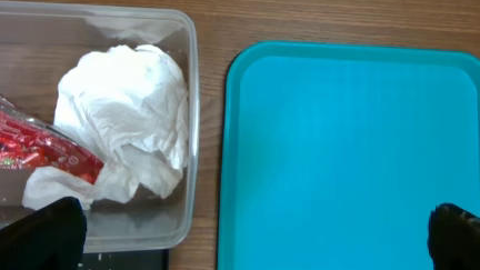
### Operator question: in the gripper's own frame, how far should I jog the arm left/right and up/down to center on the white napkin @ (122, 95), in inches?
Left 5.1 inches, then down 3.3 inches

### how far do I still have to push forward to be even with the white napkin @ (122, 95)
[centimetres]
23.8 centimetres

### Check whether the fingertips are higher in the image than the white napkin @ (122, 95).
No

